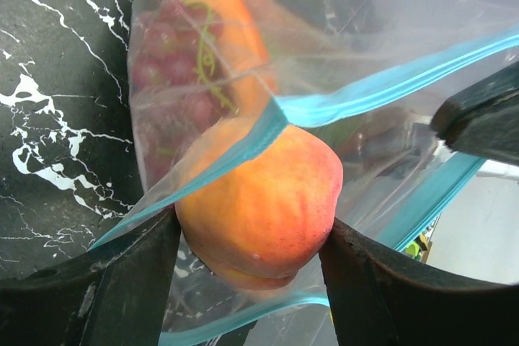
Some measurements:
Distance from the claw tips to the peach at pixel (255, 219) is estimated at 0.04 meters.
